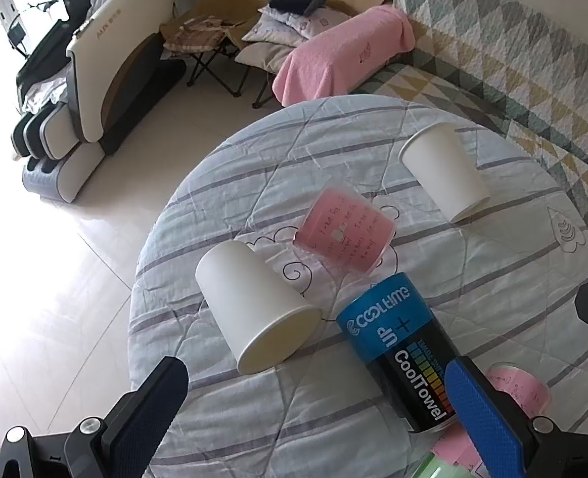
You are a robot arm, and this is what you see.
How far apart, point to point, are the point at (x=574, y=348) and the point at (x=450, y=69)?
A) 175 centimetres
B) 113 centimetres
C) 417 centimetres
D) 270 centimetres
B
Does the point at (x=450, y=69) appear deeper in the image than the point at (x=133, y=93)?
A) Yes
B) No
B
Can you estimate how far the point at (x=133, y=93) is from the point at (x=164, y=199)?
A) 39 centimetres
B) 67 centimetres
B
